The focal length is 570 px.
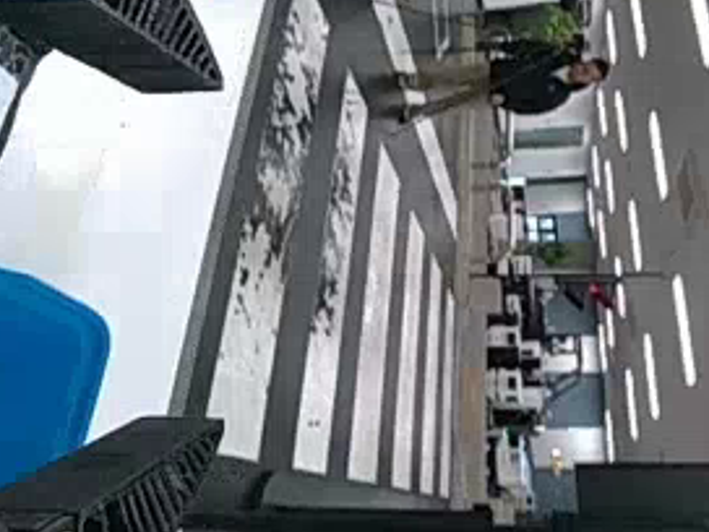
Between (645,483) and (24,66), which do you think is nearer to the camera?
(24,66)

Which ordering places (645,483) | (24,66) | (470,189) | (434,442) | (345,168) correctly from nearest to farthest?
(24,66) < (645,483) < (345,168) < (434,442) < (470,189)

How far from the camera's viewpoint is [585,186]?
9.28m

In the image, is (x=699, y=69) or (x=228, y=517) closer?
(x=228, y=517)

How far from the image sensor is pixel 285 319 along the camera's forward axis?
2.52m

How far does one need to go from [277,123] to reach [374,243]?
56.79 inches

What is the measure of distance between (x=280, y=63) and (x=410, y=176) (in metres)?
2.44

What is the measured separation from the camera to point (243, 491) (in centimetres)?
217.3

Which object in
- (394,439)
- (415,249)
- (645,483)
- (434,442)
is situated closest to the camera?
(645,483)

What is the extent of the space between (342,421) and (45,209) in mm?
2870

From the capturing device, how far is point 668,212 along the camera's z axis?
6.66 meters

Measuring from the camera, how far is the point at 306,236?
274.9cm

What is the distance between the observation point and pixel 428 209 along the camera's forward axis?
554.4 cm

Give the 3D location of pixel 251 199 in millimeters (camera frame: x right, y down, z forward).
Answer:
(-391, -261, 2273)

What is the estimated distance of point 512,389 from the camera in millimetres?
9325

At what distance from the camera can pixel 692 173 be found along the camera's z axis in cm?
558.0

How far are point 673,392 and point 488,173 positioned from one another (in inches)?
150.64

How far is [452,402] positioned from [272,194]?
4.80 meters

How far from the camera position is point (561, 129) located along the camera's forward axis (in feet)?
29.72

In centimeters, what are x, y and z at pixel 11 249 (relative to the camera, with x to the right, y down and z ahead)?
(-22.8, -1.2, 41.2)

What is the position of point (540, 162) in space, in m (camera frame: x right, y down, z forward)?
(3.190, -1.766, 9.319)

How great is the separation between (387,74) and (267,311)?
254.2 cm

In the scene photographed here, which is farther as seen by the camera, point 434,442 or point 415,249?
point 434,442
